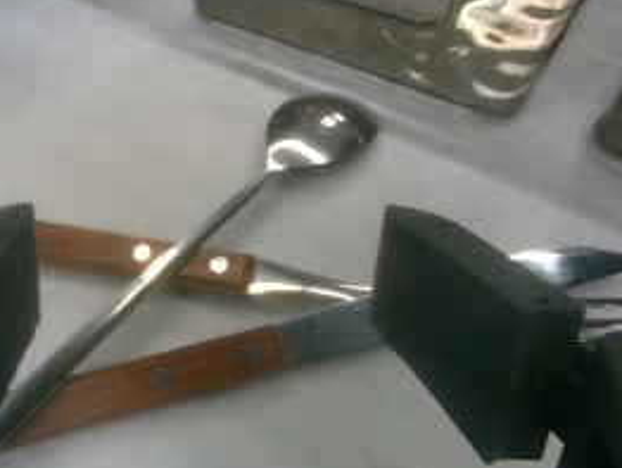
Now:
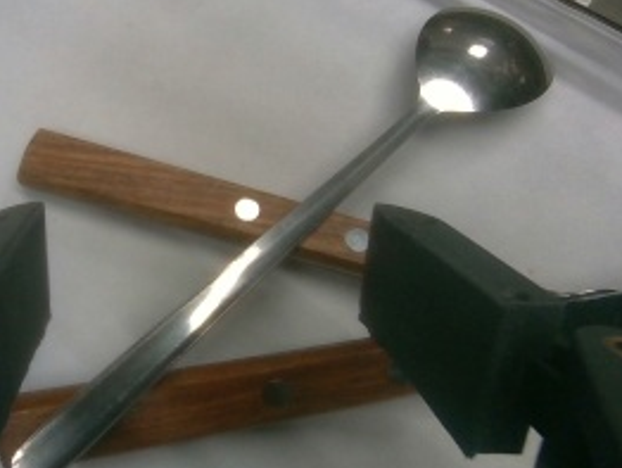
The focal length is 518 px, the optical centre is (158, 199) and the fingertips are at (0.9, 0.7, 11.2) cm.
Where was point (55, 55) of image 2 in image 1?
[21, 166]
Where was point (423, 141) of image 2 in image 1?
[283, 191]
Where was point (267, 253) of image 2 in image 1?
[153, 280]
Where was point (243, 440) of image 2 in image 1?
[146, 424]
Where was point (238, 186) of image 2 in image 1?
[138, 238]
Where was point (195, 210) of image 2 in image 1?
[106, 257]
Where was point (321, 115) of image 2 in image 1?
[205, 182]
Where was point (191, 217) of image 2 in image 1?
[102, 263]
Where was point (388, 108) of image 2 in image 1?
[254, 171]
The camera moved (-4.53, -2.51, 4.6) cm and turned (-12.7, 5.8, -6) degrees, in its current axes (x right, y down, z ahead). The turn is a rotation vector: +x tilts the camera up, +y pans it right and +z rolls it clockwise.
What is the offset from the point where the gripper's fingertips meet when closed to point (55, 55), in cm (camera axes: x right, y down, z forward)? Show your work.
In image 1: (21, 166)
Lens distortion: small
Without the rotation = (21, 166) rotated by (12.7, -5.8, 6) degrees = (-34, 26)
Shift in x = -34 - 55 = -89 px
Pixels from centre = -34 - 158 = -192 px
Depth = (focal length · move right - pixels from centre · move ahead) / shift = (518 · (-4.53) - (-192) · 4.6) / (-89) = (-2346.54 - (-883.2)) / (-89) = -1463.34 / (-89) = 16.4 cm
Right of the camera = (x - centre x) · depth / focal length = (55 - 158) · 16.4 / 518 = -3.3 cm
Down from the camera = (y - centre y) · depth / focal length = (55 - 199) · 16.4 / 518 = -4.6 cm
Offset = (right, down, depth) - fingertips = (-3.3, -4.6, 16.4) - (0.9, 0.7, 11.2) = (-4.2, -5.3, 5.2) cm
Would the fingertips close on that exact spot? no
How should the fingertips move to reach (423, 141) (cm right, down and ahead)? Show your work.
In image 1: (283, 191)
Lens distortion: small
Without the rotation = (283, 191) rotated by (12.7, -5.8, 6) degrees = (237, 86)
Shift in x = 237 - 423 = -186 px
Pixels from centre = 237 - 158 = 79 px
Depth = (focal length · move right - pixels from centre · move ahead) / shift = (518 · (-4.53) - 79 · 4.6) / (-186) = (-2346.54 - 363.4) / (-186) = -2709.94 / (-186) = 14.6 cm
Right of the camera = (x - centre x) · depth / focal length = (423 - 158) · 14.6 / 518 = 7.5 cm
Down from the camera = (y - centre y) · depth / focal length = (141 - 199) · 14.6 / 518 = -1.6 cm
Offset = (right, down, depth) - fingertips = (7.5, -1.6, 14.6) - (0.9, 0.7, 11.2) = (6.6, -2.3, 3.4) cm
Would the fingertips close on that exact spot? no
